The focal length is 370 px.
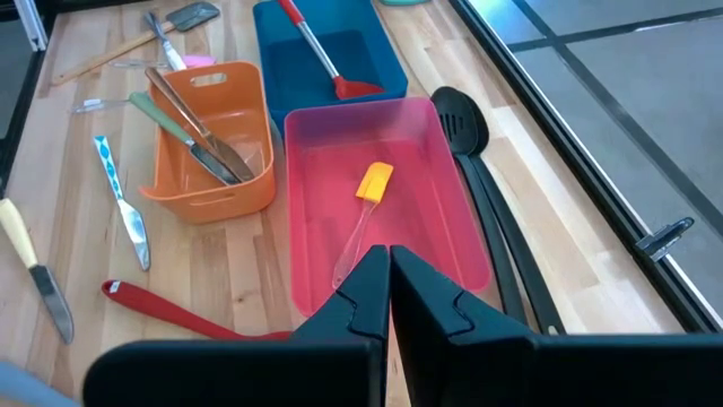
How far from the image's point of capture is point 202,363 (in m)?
0.034

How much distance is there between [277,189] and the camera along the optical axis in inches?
18.51

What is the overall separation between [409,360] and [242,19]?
732 millimetres

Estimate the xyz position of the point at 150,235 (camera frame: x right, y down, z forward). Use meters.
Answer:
(-0.250, 0.043, 0.437)

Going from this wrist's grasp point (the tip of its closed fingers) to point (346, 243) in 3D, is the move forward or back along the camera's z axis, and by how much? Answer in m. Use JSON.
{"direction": "forward", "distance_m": 0.321}

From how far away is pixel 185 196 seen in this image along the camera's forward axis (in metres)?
0.390

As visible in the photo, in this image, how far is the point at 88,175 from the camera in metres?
0.485

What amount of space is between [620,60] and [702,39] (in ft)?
1.765

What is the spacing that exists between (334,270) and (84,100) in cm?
48.5

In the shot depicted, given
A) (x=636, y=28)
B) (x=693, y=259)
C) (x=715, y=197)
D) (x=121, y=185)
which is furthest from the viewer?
(x=636, y=28)

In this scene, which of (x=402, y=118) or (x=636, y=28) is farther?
(x=636, y=28)

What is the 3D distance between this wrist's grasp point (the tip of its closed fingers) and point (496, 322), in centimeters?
4.8

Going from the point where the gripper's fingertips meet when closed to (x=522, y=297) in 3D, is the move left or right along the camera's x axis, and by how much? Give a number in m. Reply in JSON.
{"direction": "right", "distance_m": 0.164}

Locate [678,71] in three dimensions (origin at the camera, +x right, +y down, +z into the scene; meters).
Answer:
(1.651, -0.660, 1.882)

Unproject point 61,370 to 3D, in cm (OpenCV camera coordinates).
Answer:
(-29.3, 16.8, 35.8)

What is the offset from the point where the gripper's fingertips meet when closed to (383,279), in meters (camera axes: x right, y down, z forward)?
(-0.005, -0.001, -0.028)

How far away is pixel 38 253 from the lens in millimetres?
425

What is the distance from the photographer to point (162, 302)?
385 mm

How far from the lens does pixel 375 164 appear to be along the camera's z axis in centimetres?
48.1

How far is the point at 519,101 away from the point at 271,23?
416 millimetres

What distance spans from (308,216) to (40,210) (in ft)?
1.112

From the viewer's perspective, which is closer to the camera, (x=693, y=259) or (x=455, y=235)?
(x=455, y=235)

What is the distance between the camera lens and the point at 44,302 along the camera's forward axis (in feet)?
1.291

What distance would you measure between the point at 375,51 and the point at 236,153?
0.922 feet

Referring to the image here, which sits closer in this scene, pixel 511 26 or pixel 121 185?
pixel 121 185

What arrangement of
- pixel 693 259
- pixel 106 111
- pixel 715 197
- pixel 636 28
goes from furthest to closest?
pixel 636 28 → pixel 715 197 → pixel 693 259 → pixel 106 111

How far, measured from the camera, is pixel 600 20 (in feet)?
6.997
